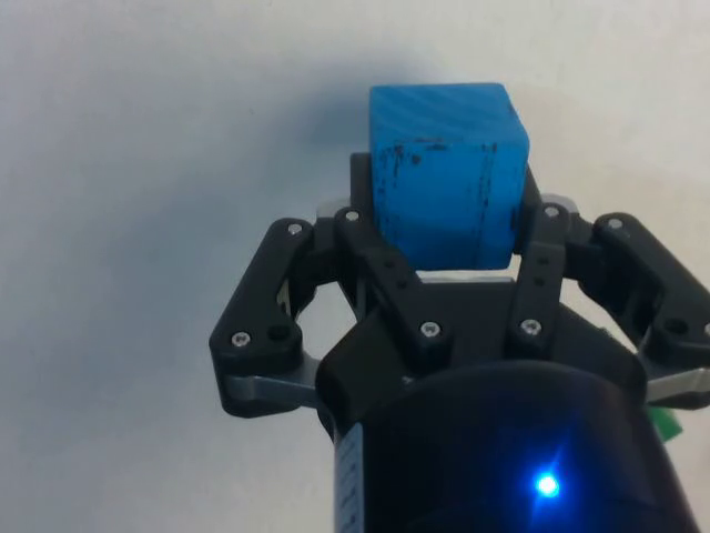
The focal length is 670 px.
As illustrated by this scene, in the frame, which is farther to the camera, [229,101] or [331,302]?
[331,302]

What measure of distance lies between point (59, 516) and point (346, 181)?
1.034 feet

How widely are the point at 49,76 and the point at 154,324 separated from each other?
0.138m

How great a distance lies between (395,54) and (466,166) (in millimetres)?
129

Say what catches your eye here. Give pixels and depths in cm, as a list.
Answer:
- blue cube [448,177]: 18.2 cm

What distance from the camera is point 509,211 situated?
0.621 ft

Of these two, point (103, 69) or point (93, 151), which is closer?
point (103, 69)

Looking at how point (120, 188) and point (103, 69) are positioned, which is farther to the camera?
point (120, 188)

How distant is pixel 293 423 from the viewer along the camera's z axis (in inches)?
16.47

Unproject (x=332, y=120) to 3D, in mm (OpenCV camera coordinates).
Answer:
(-11, -72, 306)

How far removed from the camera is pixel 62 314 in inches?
14.28

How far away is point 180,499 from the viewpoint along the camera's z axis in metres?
0.454

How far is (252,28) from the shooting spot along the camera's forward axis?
0.924 feet

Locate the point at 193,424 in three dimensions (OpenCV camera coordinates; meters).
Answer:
(-0.100, 0.090, 0.415)

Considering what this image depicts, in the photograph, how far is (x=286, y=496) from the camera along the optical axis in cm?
45.8

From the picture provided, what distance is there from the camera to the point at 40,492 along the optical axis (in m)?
0.444

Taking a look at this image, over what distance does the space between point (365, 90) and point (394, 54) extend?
20 millimetres

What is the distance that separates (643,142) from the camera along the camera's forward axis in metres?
0.320
